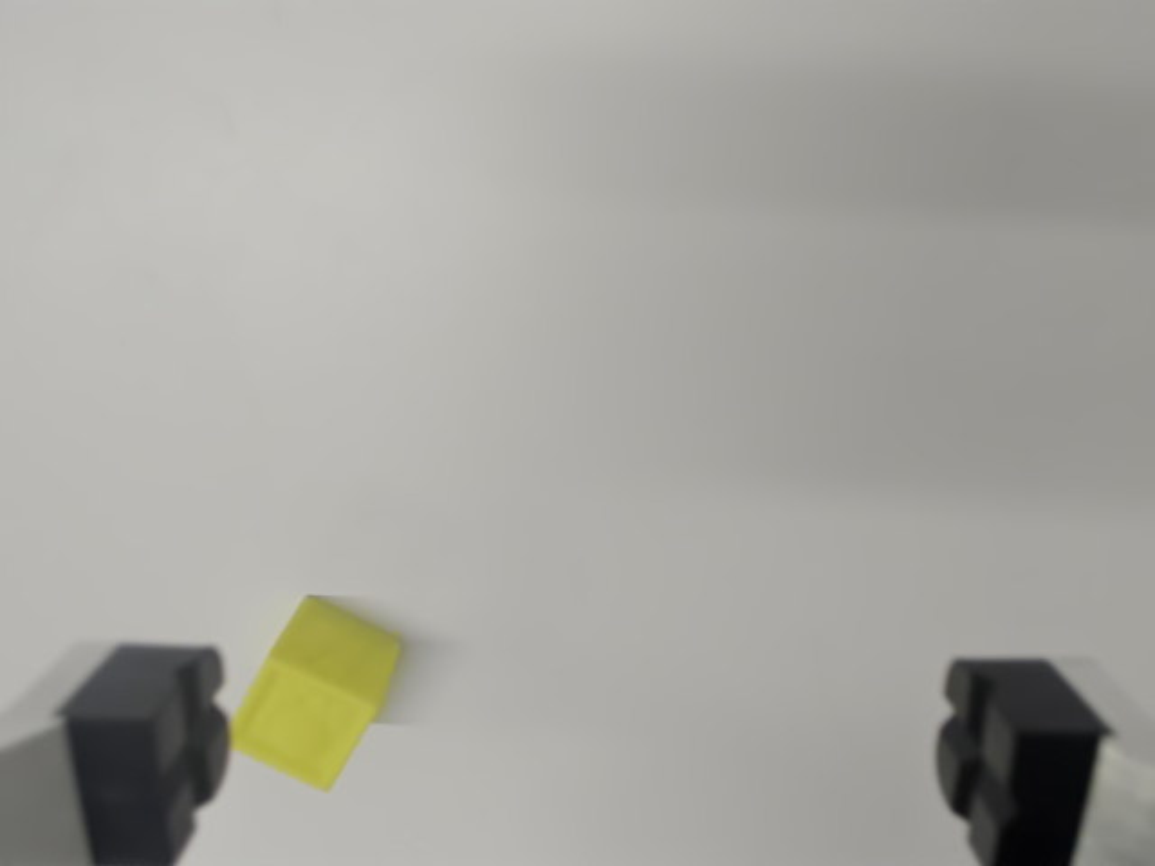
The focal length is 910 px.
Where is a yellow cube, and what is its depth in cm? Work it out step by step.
Pixel: (316, 695)
Endpoints: (262, 664), (376, 721)
Apparent size = sqrt((376 - 262)^2 + (721 - 664)^2) = 127 px
Physical size ≈ 5.7 cm
Distance = focal length * physical size / apparent size = 910 * 5.7 / 127 = 40.8 cm
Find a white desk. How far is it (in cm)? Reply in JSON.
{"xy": [686, 361], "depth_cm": 41.5}
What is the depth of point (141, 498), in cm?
44.1
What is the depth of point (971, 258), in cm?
39.9
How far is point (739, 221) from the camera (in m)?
0.39
